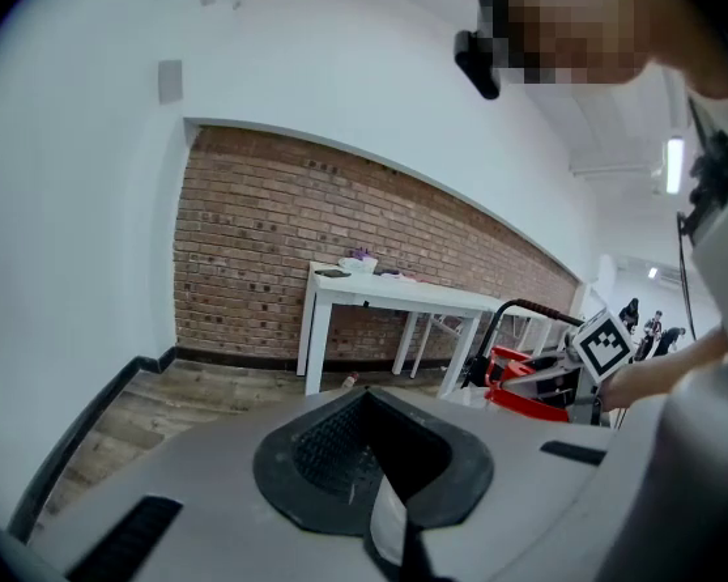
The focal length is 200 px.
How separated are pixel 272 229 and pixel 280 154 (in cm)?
42.6

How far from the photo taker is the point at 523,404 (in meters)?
0.211

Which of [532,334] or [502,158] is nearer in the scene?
[502,158]

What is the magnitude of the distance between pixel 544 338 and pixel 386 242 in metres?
1.550

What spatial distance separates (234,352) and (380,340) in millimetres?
1006

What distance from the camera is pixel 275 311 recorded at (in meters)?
1.131

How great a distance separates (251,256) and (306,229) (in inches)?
13.67

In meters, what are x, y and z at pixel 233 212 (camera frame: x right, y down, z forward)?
(-0.711, -0.431, 0.925)

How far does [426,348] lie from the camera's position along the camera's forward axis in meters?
1.590

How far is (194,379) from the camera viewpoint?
2.866 feet

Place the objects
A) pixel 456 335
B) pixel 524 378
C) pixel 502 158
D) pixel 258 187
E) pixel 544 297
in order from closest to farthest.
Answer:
pixel 524 378 → pixel 258 187 → pixel 456 335 → pixel 502 158 → pixel 544 297

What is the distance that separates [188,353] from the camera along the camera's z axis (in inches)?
38.98

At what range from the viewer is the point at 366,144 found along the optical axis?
93.1 cm

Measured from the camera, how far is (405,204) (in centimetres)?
123.1

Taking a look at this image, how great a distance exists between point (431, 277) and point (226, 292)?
1.372 meters

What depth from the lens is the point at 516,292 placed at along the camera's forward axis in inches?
73.57

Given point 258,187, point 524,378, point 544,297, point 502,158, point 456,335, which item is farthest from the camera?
point 544,297

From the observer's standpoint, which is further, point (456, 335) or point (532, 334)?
point (532, 334)

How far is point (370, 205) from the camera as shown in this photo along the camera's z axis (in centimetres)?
116.1

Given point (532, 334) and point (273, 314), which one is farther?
point (532, 334)

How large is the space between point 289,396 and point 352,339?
0.549m

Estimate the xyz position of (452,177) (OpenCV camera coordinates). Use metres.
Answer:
(0.586, -0.753, 1.143)

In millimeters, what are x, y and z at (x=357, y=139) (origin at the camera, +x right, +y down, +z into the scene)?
(-34, -811, 908)
